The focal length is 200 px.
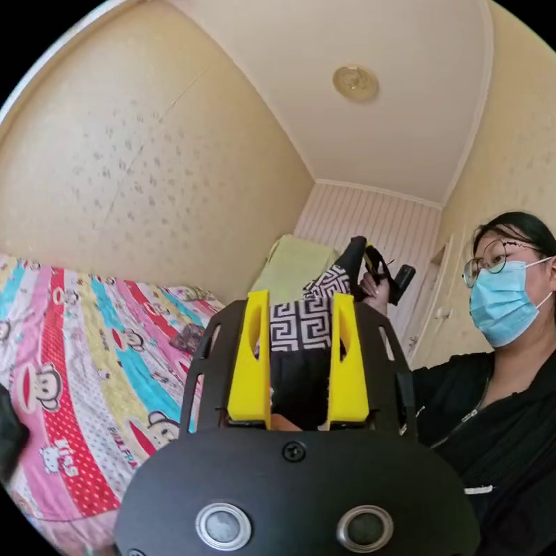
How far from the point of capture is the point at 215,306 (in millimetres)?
1819

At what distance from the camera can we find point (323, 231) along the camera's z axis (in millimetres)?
2698

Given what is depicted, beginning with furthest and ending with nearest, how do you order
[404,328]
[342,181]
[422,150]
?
[342,181]
[404,328]
[422,150]

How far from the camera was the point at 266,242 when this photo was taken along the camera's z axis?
8.179ft

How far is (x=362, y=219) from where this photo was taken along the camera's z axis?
251.0cm

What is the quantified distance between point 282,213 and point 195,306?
1.610m

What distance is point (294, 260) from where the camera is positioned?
8.164 feet

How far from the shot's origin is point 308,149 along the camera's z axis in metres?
2.253

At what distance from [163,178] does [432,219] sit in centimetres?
306.6

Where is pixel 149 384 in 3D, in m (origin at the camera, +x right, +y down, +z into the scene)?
(-0.501, 0.383, 0.600)

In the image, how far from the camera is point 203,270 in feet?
6.423

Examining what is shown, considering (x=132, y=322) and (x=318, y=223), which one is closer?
(x=132, y=322)

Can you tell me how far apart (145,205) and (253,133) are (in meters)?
1.243

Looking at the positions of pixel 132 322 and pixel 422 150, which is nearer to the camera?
pixel 132 322

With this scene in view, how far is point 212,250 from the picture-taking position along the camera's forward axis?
195.7 centimetres

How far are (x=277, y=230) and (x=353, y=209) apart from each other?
111.0 cm

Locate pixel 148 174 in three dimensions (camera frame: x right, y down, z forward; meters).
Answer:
(-1.007, -0.804, 1.248)

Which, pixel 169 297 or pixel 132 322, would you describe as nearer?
pixel 132 322

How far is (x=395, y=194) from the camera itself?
93.63 inches

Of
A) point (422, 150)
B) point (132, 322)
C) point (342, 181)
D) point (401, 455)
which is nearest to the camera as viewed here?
point (401, 455)

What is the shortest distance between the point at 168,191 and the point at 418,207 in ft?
9.569

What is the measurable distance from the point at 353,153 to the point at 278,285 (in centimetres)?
186.5

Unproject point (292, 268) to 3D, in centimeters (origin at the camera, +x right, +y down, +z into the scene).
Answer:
(17.2, -11.5, 245.6)
